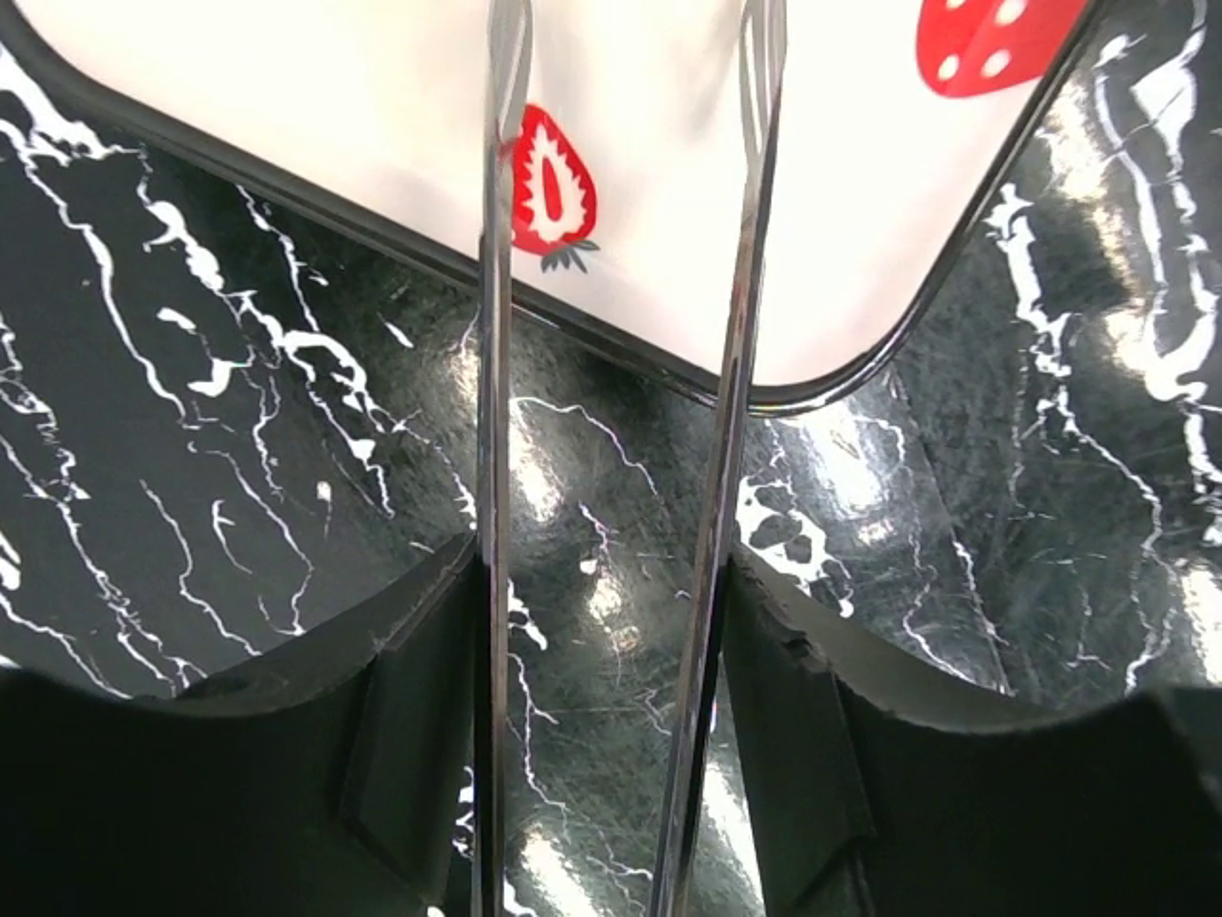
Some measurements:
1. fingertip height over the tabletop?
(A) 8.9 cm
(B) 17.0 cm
A
